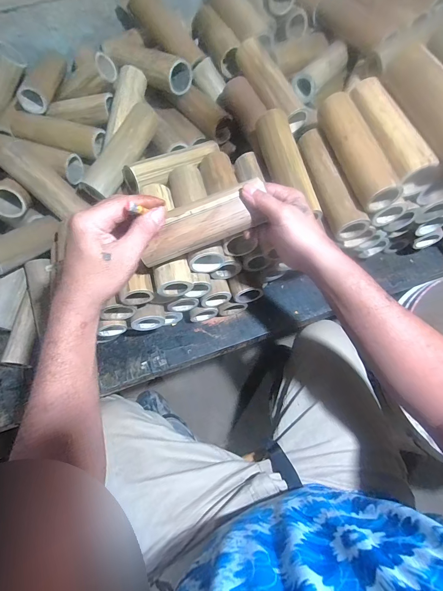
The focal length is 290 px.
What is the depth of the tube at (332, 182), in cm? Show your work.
Edge pixels: (299, 138), (357, 237)
Physical size ≈ 17.3 cm
Size in the image = sqrt((357 - 299)^2 + (237 - 138)^2) = 115 px
Depth = focal length * physical size / size in the image = 290 * 17.3 / 115 = 43.6 cm
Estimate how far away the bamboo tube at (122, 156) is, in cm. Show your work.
Edge pixels: (153, 109), (87, 200)
Physical size ≈ 19.1 cm
Size in the image = sqrt((153 - 87)^2 + (200 - 109)^2) = 112 px
Depth = focal length * physical size / size in the image = 290 * 19.1 / 112 = 49.5 cm
